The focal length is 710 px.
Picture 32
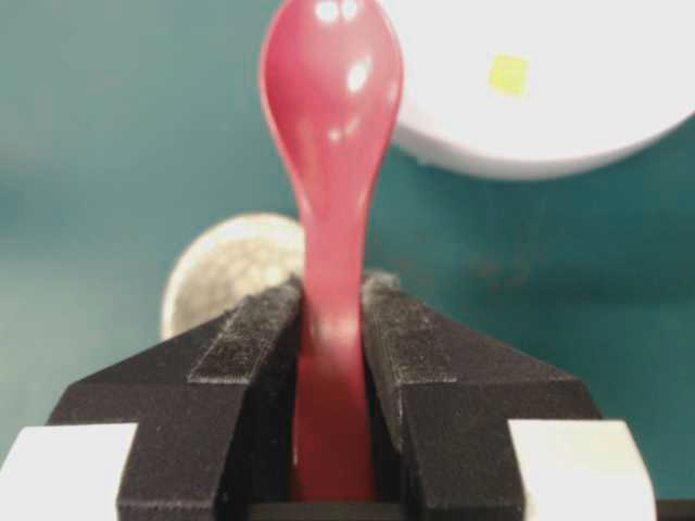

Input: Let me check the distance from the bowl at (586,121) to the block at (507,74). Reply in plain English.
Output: The straight-line distance between the bowl at (586,121) and the block at (507,74) is 1.4in.
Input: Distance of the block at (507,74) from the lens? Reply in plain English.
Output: The range from the camera to the block at (507,74) is 10.8in.
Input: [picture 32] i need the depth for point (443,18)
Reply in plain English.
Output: Point (443,18) sits 11.9in from the camera.
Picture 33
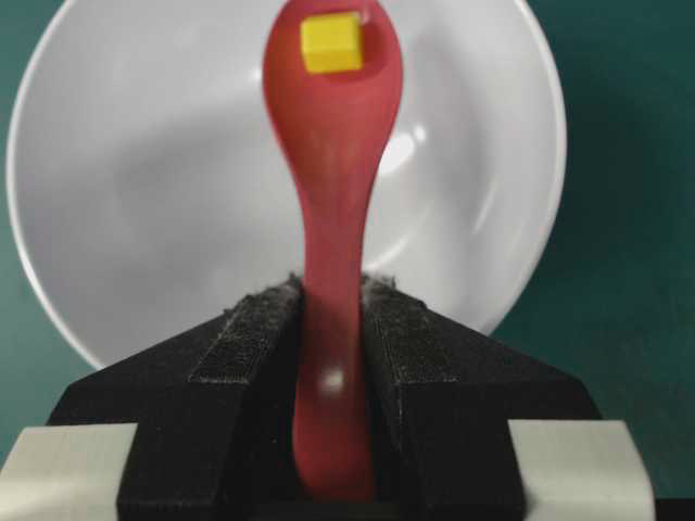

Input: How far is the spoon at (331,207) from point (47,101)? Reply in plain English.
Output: Measured in 3D, the distance from the spoon at (331,207) to point (47,101) is 3.9in.
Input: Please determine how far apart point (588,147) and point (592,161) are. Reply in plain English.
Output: distance from point (588,147) to point (592,161) is roughly 0.2in
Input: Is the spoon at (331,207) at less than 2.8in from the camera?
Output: nope
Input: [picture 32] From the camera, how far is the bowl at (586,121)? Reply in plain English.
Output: Measured from the camera, the bowl at (586,121) is 10.6in away.
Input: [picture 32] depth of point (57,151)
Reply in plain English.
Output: Along the camera's viewing axis, point (57,151) is 11.8in out.
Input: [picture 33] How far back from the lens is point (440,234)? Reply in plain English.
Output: Looking through the camera, point (440,234) is about 8.7in away.
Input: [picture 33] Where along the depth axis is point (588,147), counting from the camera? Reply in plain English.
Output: From the lens, point (588,147) is about 9.5in away.
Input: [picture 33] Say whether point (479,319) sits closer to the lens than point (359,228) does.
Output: nope
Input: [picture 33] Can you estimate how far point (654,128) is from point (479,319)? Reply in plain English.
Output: The actual distance between point (479,319) and point (654,128) is close to 4.1in.
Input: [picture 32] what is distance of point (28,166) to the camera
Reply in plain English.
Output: The distance from the camera to point (28,166) is 11.7in.
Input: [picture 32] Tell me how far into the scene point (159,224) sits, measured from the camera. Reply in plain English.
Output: Along the camera's viewing axis, point (159,224) is 11.1in out.
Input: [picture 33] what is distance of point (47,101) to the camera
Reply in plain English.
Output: Point (47,101) lies at roughly 8.1in from the camera.
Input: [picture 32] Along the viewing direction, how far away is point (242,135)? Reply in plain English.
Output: The depth of point (242,135) is 11.7in.
